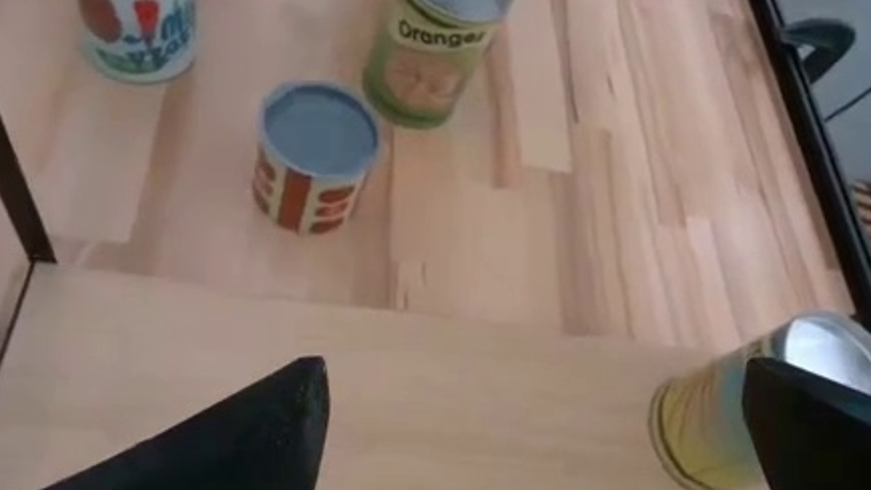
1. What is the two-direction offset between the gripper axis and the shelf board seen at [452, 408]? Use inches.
left by 1.0, down by 4.6
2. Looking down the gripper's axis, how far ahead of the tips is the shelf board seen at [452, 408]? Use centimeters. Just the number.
17.5
